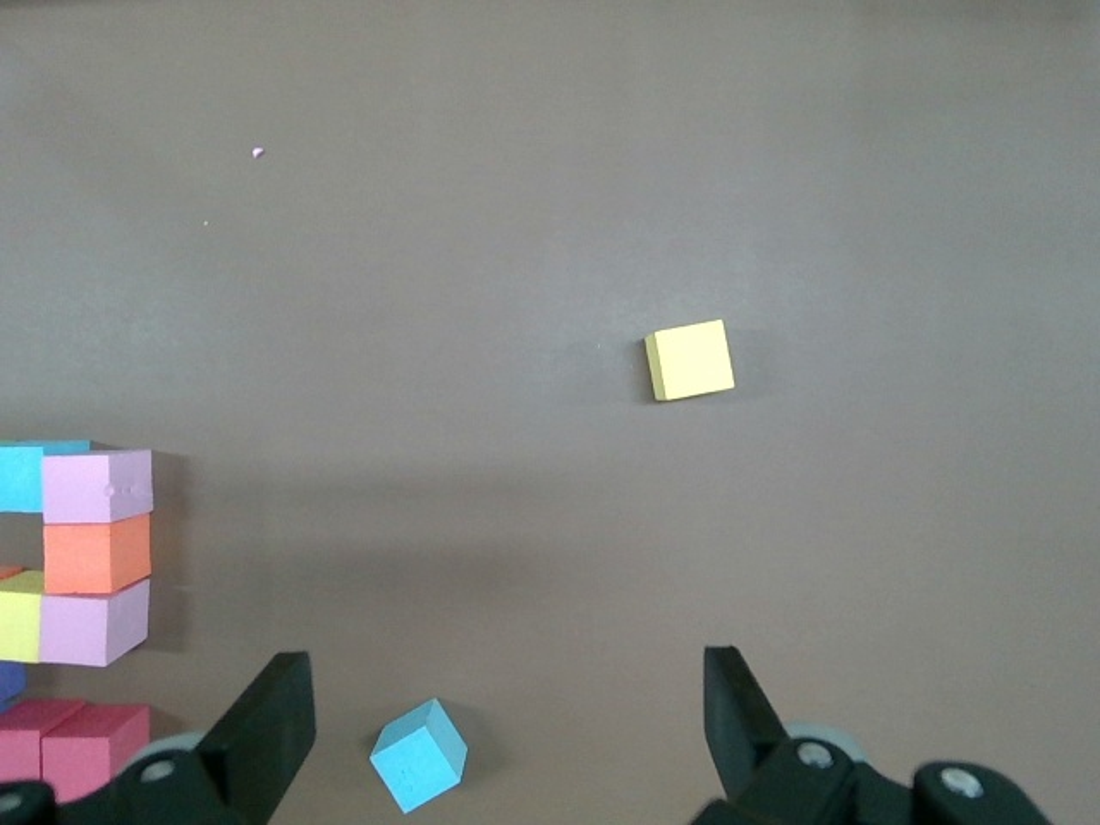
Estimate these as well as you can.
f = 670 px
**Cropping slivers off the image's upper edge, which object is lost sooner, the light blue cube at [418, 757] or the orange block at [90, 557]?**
the orange block

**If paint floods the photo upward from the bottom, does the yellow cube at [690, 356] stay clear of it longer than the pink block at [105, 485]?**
yes

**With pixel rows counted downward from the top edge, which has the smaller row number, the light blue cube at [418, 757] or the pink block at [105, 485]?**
the pink block

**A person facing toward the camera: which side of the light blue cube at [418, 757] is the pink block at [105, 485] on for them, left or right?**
right

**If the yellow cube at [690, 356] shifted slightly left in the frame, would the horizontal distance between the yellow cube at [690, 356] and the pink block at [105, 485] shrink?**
yes

